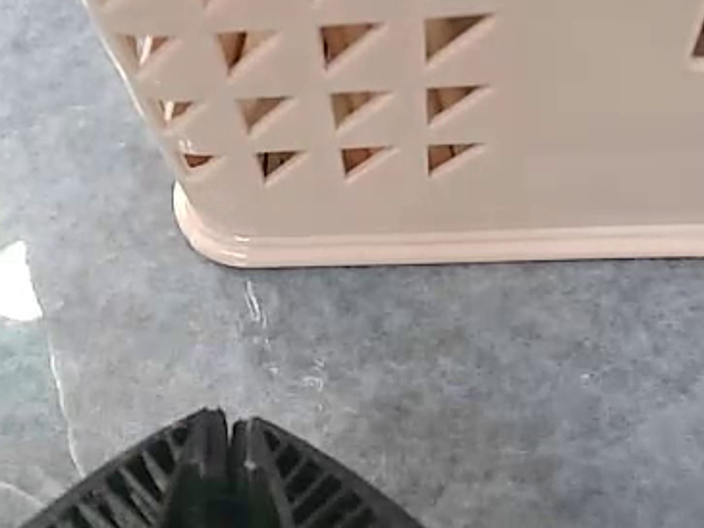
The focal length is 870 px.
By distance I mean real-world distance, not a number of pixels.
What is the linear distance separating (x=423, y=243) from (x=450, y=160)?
2.9cm

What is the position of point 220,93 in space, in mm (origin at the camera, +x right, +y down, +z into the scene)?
(-21, -28, 141)

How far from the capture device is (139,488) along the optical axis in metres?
0.110

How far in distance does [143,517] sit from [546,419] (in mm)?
90

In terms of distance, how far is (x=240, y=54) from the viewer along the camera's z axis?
0.136 metres

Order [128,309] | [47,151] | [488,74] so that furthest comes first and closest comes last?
1. [47,151]
2. [128,309]
3. [488,74]

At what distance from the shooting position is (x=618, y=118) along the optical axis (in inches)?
5.78

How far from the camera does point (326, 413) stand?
0.174m

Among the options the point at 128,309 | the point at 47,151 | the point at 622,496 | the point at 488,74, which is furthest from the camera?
the point at 47,151

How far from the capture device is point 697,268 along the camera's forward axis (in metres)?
0.182

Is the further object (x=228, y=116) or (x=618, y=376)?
(x=618, y=376)

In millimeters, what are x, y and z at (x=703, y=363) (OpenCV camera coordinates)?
(68, 19, 172)

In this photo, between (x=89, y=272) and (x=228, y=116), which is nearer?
(x=228, y=116)

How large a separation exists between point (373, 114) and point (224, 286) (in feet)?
0.205

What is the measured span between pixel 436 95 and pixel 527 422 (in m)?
0.067

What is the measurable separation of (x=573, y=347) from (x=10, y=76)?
0.158m

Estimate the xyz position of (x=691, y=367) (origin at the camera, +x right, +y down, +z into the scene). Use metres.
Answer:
(0.065, 0.020, 0.172)

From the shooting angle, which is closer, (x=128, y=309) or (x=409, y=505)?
(x=409, y=505)

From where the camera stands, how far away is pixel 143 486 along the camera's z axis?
111 mm

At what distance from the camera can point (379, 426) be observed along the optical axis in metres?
0.172

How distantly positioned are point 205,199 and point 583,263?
0.080 meters

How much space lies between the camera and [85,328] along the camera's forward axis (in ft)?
0.618

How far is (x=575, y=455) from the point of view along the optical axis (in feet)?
0.544
